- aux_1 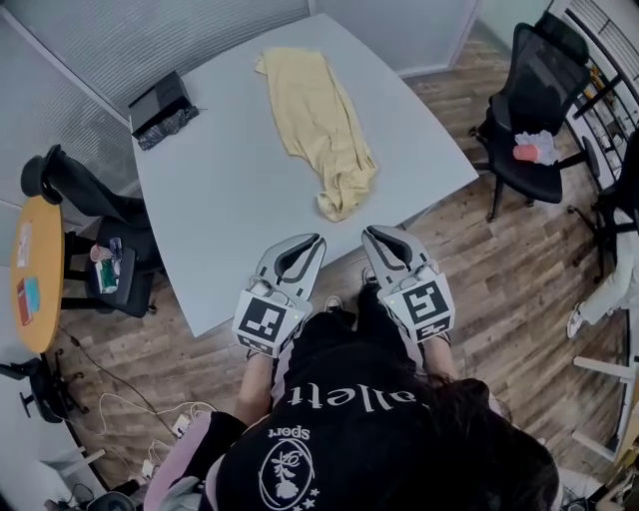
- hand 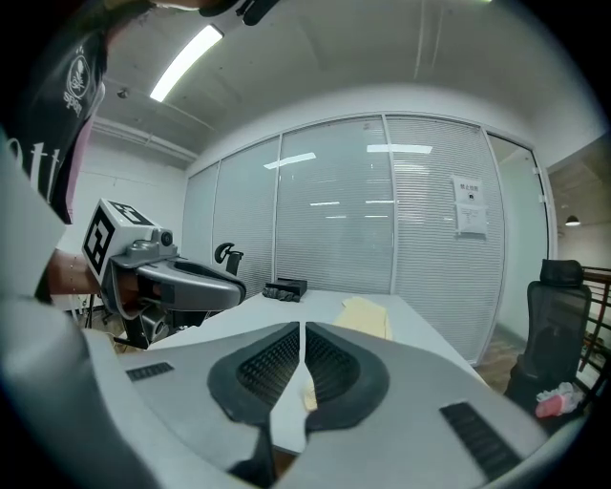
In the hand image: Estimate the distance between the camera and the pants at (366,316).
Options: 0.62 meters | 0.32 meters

0.62 meters

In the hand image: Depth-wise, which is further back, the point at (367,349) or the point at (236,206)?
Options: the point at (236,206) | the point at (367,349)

the point at (236,206)

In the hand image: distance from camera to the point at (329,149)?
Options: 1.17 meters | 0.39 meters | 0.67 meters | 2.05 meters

1.17 meters

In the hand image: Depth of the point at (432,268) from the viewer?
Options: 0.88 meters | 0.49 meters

0.88 meters

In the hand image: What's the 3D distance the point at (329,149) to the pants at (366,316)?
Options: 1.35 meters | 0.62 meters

1.35 meters

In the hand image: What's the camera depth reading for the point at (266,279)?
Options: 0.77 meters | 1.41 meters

1.41 meters

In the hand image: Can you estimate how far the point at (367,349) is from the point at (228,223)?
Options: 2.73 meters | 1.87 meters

1.87 meters

